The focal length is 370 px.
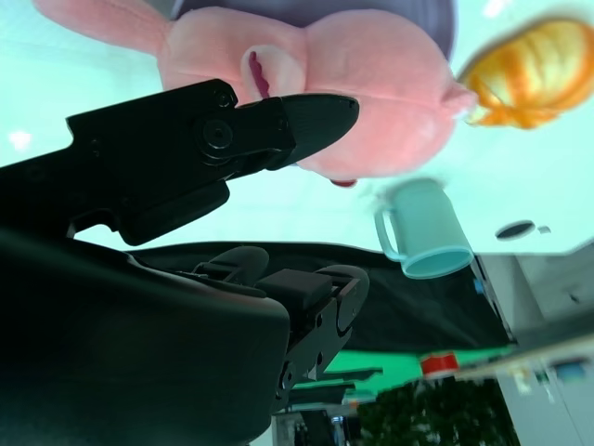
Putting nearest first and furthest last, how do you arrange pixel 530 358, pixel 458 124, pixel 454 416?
1. pixel 458 124
2. pixel 530 358
3. pixel 454 416

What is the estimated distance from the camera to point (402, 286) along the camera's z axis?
36.22 inches

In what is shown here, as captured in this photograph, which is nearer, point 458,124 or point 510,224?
point 458,124

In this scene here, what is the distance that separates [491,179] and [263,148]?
0.437 m

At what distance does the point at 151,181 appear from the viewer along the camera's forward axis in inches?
2.97

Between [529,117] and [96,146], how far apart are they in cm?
33.8

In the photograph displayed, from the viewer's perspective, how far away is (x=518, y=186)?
47.3 centimetres

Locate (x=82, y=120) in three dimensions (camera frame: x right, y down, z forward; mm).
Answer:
(-40, -19, 67)

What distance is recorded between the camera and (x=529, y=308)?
1897mm

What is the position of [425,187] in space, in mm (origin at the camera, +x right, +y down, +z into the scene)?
(147, -45, 426)

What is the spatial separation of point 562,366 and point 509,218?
1945 millimetres

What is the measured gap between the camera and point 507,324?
996 mm

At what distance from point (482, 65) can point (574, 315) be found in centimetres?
198.1

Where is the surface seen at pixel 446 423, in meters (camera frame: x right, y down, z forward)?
(1.672, 2.241, 4.112)

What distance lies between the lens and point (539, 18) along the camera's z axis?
0.884 ft

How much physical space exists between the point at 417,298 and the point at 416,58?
0.812 metres

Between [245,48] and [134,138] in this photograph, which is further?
[245,48]

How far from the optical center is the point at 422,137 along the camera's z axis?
0.206 metres

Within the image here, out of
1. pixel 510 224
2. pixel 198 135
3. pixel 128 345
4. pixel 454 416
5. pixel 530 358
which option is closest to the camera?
pixel 128 345

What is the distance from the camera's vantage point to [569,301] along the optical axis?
178.1 cm

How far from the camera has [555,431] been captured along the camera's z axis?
2.057 m

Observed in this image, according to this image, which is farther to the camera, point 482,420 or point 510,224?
point 482,420
